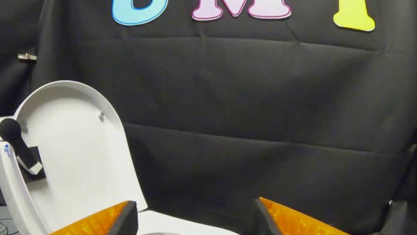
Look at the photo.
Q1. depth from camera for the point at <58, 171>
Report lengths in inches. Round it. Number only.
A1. 18

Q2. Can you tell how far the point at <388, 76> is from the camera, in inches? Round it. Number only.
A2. 25

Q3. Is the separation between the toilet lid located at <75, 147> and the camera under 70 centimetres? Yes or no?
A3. Yes.

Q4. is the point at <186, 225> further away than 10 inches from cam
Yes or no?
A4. Yes.

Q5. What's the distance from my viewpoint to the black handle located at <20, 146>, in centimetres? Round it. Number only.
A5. 35

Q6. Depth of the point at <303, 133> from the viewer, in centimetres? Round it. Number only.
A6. 74

